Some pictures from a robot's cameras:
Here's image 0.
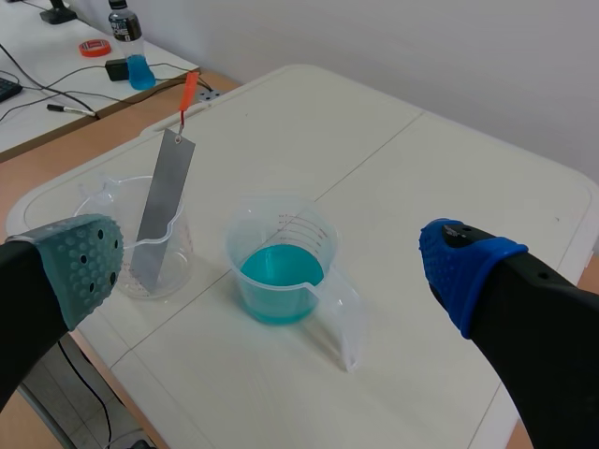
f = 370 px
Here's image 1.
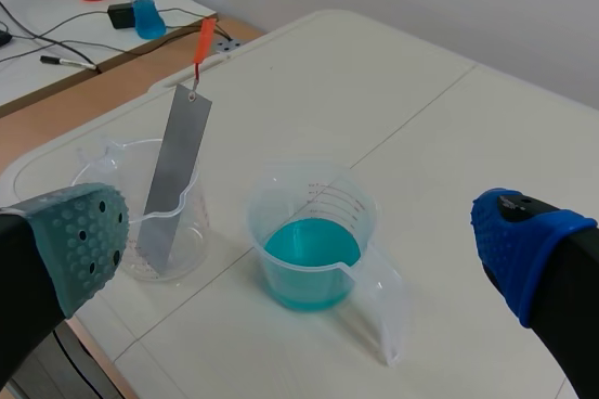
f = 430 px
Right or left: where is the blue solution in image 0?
Left

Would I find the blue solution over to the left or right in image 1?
Left

